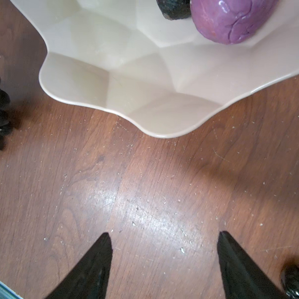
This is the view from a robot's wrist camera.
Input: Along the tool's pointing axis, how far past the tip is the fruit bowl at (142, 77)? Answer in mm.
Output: 109 millimetres
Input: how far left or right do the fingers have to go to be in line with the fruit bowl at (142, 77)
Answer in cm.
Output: left by 2.0 centimetres
